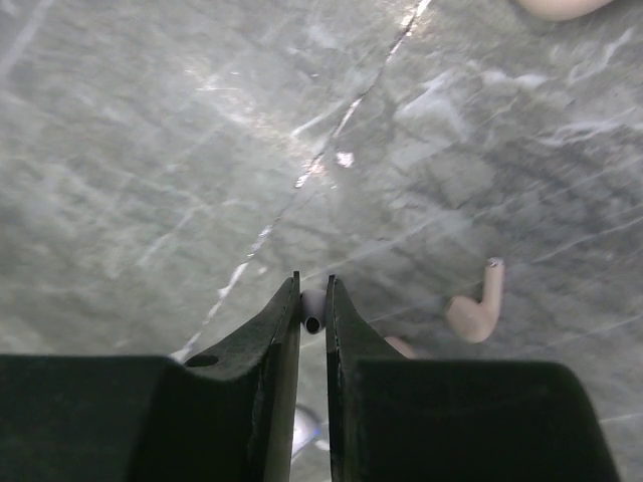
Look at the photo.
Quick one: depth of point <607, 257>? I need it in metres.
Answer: 0.13 m
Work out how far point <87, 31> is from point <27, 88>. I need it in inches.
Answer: 2 in
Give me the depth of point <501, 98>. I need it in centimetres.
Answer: 13 cm
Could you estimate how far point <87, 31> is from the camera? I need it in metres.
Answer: 0.16 m
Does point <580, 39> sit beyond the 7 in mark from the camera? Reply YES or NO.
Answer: NO
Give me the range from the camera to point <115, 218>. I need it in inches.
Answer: 7 in
